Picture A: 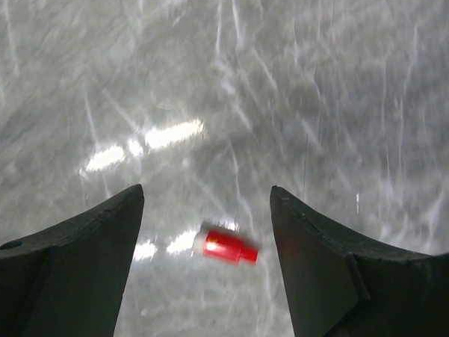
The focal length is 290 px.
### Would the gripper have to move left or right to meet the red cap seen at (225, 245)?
Right.

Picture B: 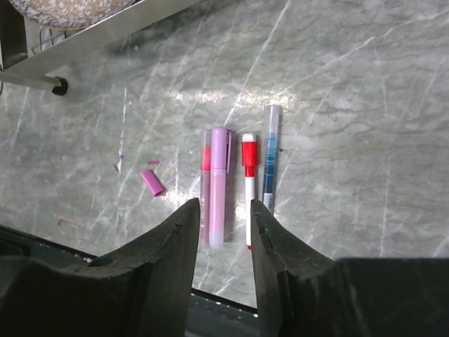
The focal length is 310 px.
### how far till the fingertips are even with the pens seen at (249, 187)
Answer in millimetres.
94 mm.

